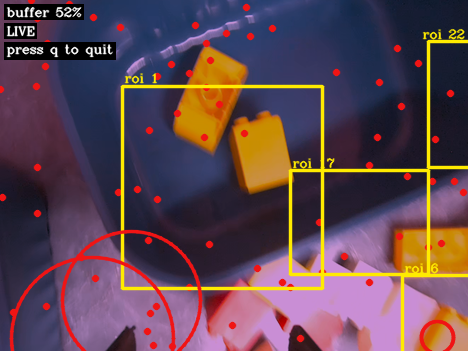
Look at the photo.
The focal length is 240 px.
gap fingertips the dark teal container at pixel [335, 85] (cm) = 19.4
